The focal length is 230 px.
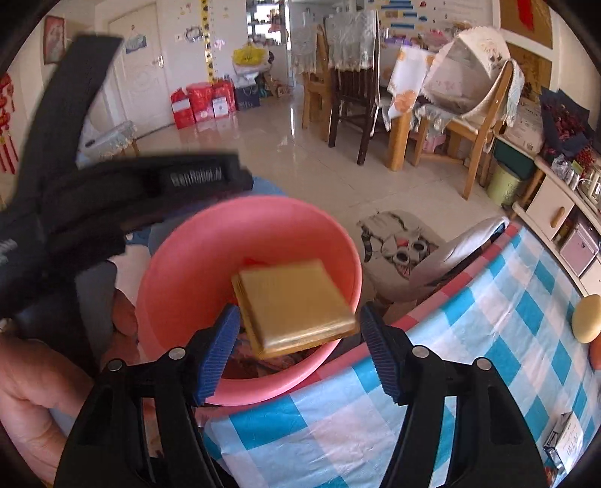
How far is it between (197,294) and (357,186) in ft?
3.56

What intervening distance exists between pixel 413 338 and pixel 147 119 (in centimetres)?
346.5

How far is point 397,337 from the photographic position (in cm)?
8.2

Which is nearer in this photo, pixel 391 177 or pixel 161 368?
pixel 161 368

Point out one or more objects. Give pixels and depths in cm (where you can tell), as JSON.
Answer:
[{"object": "tablecloth", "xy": [501, 341]}, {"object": "pink bucket", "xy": [180, 270], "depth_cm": 23.9}, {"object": "slightly blurred gold-yellow packet", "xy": [297, 304], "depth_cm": 11.6}]

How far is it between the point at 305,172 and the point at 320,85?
0.77m

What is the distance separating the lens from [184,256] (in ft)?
0.81

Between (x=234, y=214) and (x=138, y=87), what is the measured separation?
10.710 feet

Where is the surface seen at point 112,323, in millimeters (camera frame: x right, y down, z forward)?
(-80, 31, 69)

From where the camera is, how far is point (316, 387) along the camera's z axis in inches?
6.64

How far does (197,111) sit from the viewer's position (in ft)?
7.13

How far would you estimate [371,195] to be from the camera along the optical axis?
1.13 meters

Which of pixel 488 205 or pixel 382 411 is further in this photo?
pixel 488 205

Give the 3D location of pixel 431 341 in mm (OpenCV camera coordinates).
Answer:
(128, 92, 191)

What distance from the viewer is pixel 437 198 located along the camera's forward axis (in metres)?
1.12

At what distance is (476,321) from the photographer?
20.1 centimetres

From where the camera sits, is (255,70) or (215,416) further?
(255,70)

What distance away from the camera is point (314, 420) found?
15.2 centimetres
